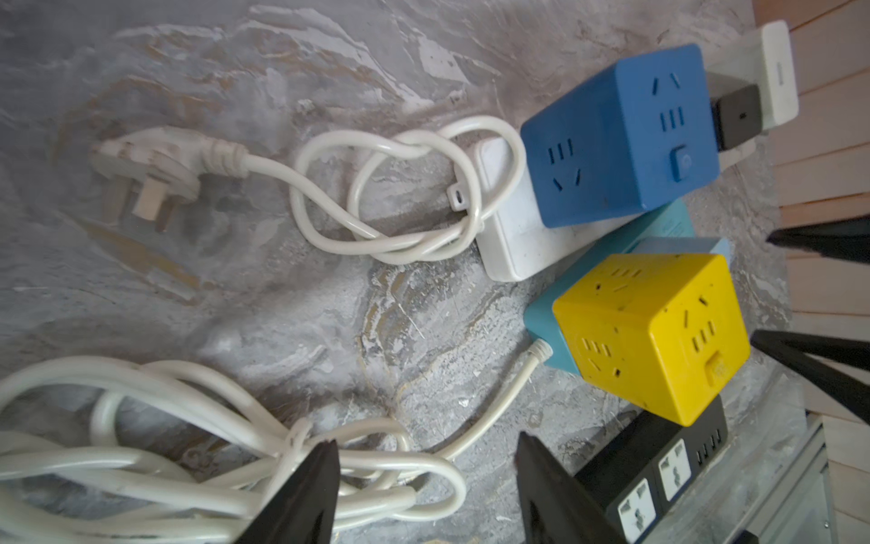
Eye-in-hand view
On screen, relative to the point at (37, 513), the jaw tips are higher.
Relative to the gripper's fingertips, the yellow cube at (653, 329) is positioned 9.8 centimetres to the right, 1.0 centimetres up and 4.6 centimetres forward.
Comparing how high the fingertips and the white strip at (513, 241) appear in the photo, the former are lower.
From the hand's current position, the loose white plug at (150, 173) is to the left.
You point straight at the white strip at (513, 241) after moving 4.9 centimetres to the right and 2.6 centimetres up.
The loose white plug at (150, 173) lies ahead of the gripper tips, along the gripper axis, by 5.7 centimetres.
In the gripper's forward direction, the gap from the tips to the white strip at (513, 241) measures 10.3 centimetres.
